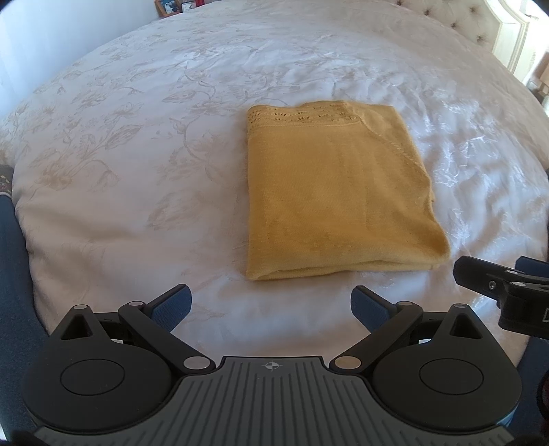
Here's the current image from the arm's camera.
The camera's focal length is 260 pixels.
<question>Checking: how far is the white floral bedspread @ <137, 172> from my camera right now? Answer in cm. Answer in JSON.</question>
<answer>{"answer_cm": 26.1}</answer>
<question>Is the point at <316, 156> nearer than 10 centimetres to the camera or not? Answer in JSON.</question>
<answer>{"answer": false}</answer>
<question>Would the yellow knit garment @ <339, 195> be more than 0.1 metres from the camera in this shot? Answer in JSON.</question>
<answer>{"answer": true}</answer>
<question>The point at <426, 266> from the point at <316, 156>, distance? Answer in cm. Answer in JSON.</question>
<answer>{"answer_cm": 15.1}</answer>
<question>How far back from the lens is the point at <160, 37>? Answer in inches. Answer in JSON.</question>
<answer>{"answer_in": 21.8}</answer>
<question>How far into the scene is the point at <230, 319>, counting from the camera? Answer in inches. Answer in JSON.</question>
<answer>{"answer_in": 7.1}</answer>
